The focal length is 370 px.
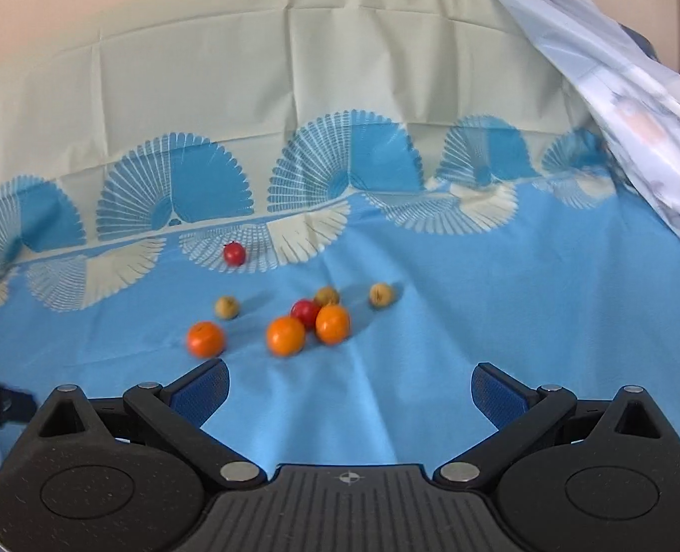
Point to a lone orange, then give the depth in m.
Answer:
[205,338], 0.338 m

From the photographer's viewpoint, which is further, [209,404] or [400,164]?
[400,164]

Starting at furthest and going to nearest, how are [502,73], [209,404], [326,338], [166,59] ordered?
[502,73] → [166,59] → [326,338] → [209,404]

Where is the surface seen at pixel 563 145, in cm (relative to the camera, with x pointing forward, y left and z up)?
(68.3, -49.1, 29.0)

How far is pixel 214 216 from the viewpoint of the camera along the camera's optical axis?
1.870 feet

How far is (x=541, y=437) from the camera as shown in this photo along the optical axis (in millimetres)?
66

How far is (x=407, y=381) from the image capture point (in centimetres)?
30.4

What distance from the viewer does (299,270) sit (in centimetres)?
45.5

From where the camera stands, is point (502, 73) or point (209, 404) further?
point (502, 73)

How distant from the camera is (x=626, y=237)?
45.0 centimetres

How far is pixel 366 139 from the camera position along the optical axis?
574 mm

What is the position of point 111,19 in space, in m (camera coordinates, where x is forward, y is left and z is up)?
(0.410, 0.372, 0.413)

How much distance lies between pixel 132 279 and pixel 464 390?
17.30 inches

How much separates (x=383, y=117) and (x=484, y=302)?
347 millimetres

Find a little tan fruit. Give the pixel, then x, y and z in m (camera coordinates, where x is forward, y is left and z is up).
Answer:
[226,307], at (0.382, 0.119, -0.034)

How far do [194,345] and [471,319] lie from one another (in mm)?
274

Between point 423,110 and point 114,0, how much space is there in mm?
609

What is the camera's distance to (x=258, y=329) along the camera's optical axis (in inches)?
14.74

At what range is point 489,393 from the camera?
11.5 cm

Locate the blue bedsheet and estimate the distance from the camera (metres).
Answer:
(455, 341), 0.335 metres
